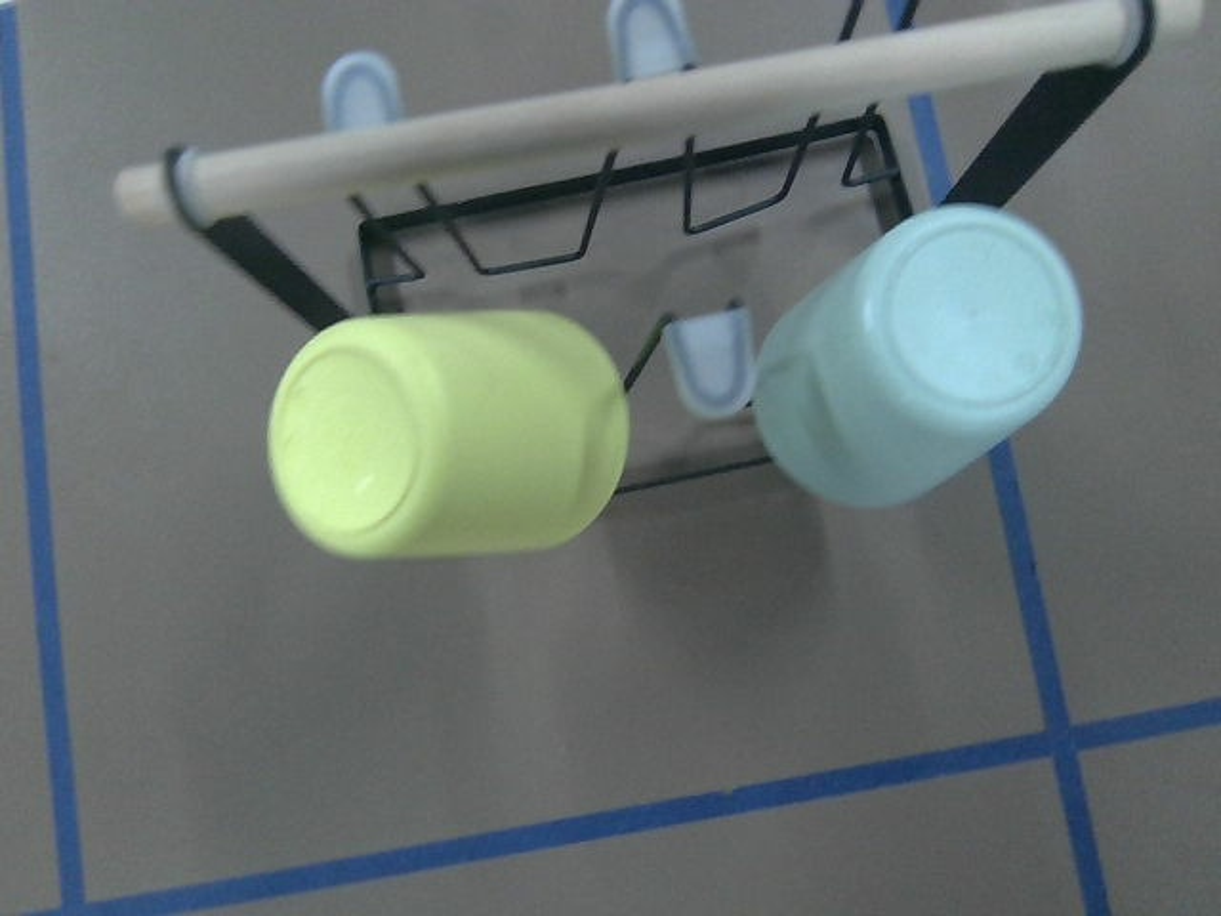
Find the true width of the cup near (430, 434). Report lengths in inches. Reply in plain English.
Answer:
The width of the cup near (430, 434) is 2.5 inches.
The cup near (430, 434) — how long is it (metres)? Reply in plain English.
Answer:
End to end, the cup near (430, 434) spans about 0.105 metres.
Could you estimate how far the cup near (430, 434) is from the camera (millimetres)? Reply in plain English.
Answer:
Relative to the camera, the cup near (430, 434) sits at a depth of 209 millimetres.
